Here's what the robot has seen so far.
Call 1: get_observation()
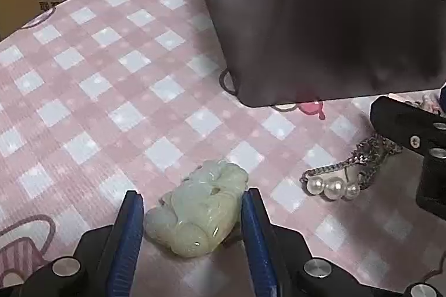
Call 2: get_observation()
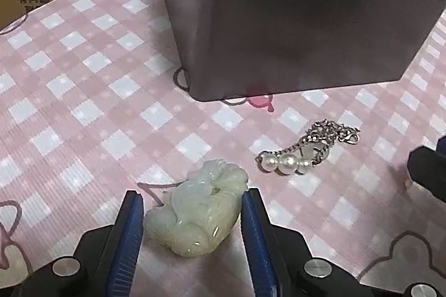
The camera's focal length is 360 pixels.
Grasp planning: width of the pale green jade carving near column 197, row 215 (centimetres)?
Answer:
2.5
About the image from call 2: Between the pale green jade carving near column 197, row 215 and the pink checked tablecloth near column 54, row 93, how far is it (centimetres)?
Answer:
10.3
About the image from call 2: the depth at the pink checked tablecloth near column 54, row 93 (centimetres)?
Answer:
17.7
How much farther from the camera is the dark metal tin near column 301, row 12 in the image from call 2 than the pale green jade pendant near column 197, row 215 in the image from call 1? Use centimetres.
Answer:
2.4
